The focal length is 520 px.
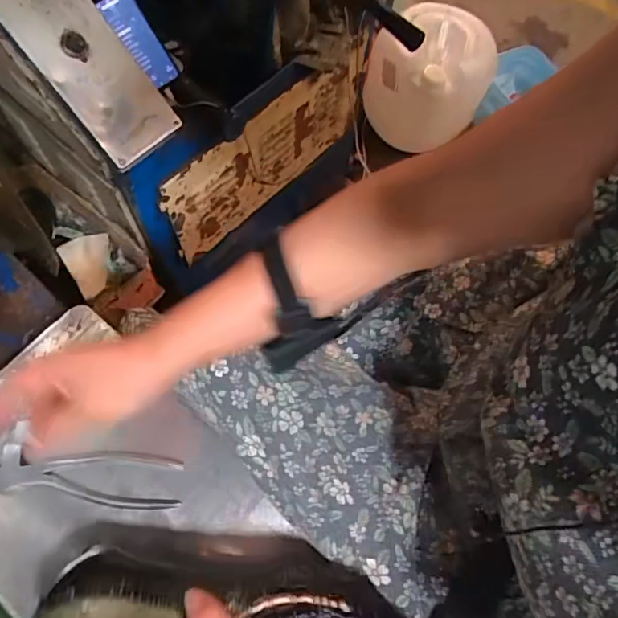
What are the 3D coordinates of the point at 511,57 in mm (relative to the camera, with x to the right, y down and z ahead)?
(629, -782, 1567)

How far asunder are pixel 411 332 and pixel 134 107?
55.3 centimetres

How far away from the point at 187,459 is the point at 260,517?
0.09 m

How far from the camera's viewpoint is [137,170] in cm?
80.1

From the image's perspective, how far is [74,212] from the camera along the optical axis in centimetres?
108.3

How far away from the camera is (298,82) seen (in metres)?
0.98

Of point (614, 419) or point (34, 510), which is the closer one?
point (614, 419)

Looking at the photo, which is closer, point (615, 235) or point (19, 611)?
point (615, 235)

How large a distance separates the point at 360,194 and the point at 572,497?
24.7cm

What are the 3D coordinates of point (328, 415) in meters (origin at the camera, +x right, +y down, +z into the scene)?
(0.017, 0.093, 0.467)

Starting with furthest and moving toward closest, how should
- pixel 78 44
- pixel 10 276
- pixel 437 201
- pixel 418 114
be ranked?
pixel 418 114 > pixel 78 44 > pixel 10 276 > pixel 437 201

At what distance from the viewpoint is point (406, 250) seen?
387 millimetres

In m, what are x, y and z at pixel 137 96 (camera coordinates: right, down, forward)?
(-0.263, -0.326, 0.771)

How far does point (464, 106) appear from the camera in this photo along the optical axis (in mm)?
1483

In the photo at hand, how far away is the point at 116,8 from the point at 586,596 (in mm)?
909

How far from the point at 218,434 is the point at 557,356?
0.33m

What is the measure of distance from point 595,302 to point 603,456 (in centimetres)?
7.4

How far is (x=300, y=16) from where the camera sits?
858 mm

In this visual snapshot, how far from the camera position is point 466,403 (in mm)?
434

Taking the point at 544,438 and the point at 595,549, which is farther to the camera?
the point at 544,438

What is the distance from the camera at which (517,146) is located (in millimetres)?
299

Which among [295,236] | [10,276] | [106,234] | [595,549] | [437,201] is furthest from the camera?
[106,234]

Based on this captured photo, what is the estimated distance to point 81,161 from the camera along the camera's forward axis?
0.89 m
